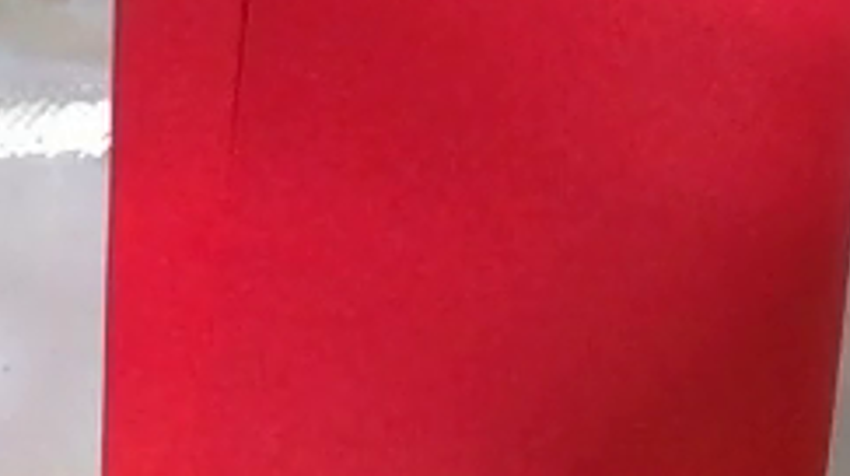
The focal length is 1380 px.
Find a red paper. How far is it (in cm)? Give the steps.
Pixel: (540, 225)
Edge pixels: (212, 405), (820, 475)
Size in pixels = √((820 - 212)² + (475 - 405)²) = 612 px
Actual size ≈ 7.0 cm
Distance from the camera = focal length · actual size / size in pixels = 1380 · 7.0 / 612 = 15.8 cm
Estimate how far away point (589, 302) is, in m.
0.151
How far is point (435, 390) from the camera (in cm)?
15.0
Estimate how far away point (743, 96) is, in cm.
15.2
